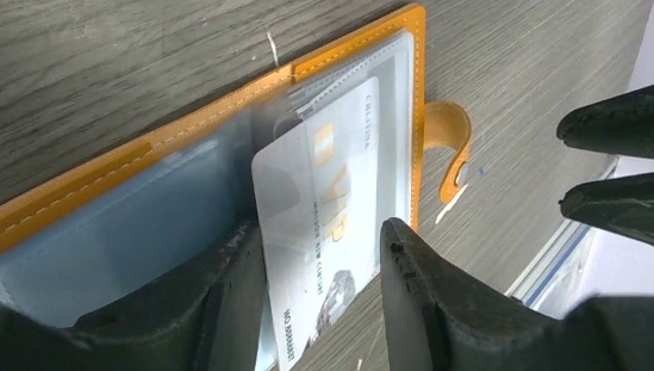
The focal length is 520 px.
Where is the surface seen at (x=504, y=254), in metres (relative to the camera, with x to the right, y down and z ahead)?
(0.124, 0.048, 0.361)

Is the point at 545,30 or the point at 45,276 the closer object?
the point at 45,276

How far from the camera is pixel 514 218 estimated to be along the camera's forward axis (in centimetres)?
34.3

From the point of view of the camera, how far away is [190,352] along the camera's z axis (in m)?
0.07

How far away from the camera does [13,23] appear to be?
0.285ft

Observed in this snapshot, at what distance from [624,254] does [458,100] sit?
0.47 metres

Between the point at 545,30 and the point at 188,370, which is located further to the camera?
the point at 545,30

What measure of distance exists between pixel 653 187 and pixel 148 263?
127 mm

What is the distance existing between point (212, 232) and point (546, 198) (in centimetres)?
31.5

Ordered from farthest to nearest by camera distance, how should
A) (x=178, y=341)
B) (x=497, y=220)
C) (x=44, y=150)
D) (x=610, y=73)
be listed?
(x=610, y=73) > (x=497, y=220) > (x=44, y=150) > (x=178, y=341)

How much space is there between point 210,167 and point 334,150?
38mm

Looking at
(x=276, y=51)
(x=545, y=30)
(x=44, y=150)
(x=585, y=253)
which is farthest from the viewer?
(x=585, y=253)

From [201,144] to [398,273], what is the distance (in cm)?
5.6

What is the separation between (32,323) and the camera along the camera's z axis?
1.56 inches

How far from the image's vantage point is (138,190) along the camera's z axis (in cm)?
11.4

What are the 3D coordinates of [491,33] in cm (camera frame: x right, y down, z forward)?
(7.0, -6.4, 21.6)

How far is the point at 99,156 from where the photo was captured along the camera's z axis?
4.28 inches

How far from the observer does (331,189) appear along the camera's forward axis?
15.4cm

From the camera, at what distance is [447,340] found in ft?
0.21

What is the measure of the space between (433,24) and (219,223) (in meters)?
0.10

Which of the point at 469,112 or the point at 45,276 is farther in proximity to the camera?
the point at 469,112

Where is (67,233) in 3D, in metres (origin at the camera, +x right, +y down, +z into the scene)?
(-0.053, 0.010, 0.105)

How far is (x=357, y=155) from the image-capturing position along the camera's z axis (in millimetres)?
160
